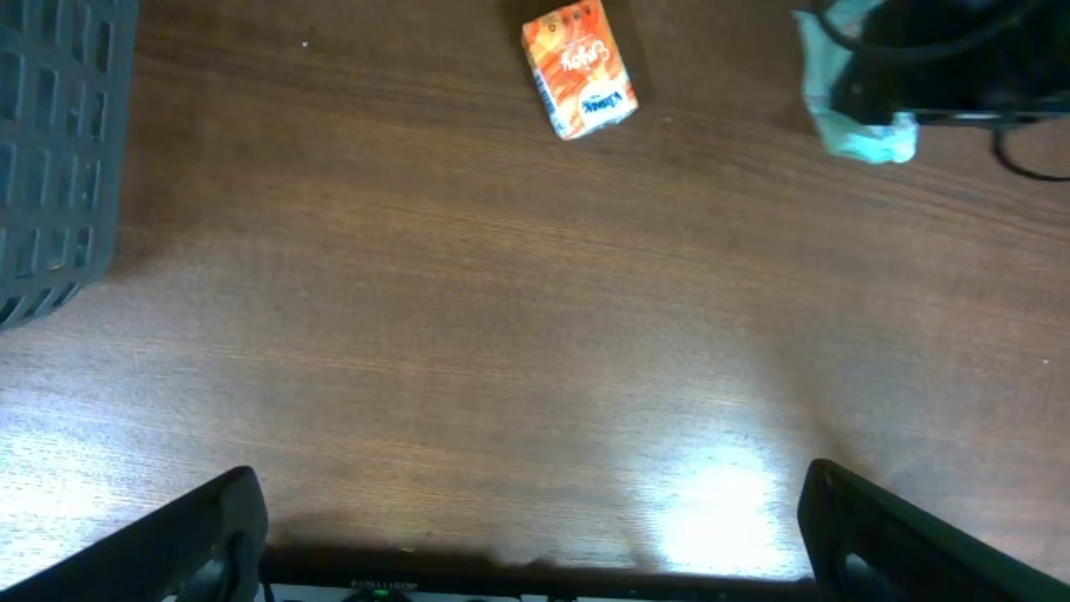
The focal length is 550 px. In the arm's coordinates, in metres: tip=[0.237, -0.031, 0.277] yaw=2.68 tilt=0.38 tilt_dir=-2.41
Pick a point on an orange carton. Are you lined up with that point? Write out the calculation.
Orange carton: at (570, 44)
Spot straight below the gripper: (474, 308)
Offset right in the image ~ 0.060 m
Offset up in the image ~ 0.169 m
Image right, in the arm's axes = (cos(yaw), sin(yaw)) = (cos(2.68), sin(2.68)) = (-0.895, 0.445)
Image up, in the arm's axes = (-sin(yaw), cos(yaw)) = (-0.445, -0.895)
Move = offset right * image right + offset up * image up = 0.060 * (-0.895, 0.445) + 0.169 * (-0.445, -0.895) = (-0.129, -0.125) m
New position = tip + move = (0.237, -0.031) + (-0.129, -0.125) = (0.108, -0.156) m
Distance to move = sqrt((-0.129)**2 + (-0.125)**2) = 0.180 m
Lined up (within 0.02 m)? 0.180 >= 0.02, so no
